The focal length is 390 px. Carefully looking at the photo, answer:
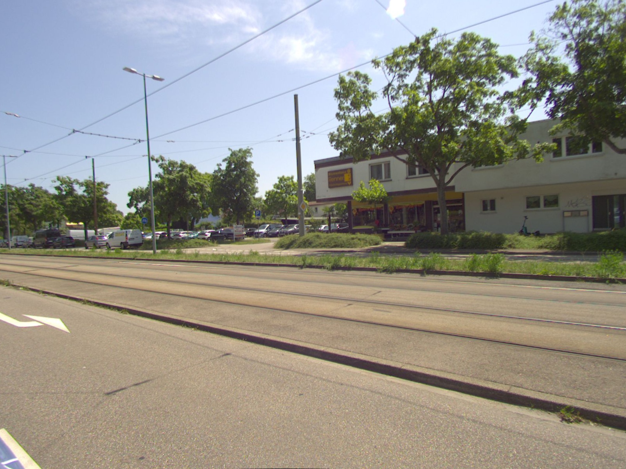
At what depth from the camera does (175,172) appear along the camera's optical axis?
39.8 meters

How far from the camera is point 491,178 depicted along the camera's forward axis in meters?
26.1

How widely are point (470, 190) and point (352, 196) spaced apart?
7930 millimetres

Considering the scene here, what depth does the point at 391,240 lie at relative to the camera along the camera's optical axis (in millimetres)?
27969

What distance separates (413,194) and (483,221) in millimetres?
5111

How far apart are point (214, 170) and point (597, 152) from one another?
1231 inches

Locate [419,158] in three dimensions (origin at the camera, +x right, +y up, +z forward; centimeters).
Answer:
(617, 432, 2325)

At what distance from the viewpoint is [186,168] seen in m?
38.3

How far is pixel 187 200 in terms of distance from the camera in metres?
37.8

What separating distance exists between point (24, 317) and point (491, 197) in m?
27.7

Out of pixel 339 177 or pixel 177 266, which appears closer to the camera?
pixel 177 266

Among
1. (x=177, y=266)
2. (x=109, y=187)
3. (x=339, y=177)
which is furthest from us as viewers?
(x=109, y=187)

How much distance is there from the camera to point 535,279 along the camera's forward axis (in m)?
9.29

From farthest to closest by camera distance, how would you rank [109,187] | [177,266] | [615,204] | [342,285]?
1. [109,187]
2. [615,204]
3. [177,266]
4. [342,285]

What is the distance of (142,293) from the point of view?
382 inches

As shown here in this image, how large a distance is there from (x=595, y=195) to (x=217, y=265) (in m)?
23.2

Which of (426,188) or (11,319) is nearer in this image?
(11,319)

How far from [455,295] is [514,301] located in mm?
1029

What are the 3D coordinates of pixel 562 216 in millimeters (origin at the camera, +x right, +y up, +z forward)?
(15589, 1090, 25617)

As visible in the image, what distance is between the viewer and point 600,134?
1666 cm

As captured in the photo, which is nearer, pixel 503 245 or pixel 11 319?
pixel 11 319

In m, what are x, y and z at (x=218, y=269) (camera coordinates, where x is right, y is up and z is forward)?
(-3.73, -1.32, 15.18)

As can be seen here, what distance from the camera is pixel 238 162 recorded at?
133 feet
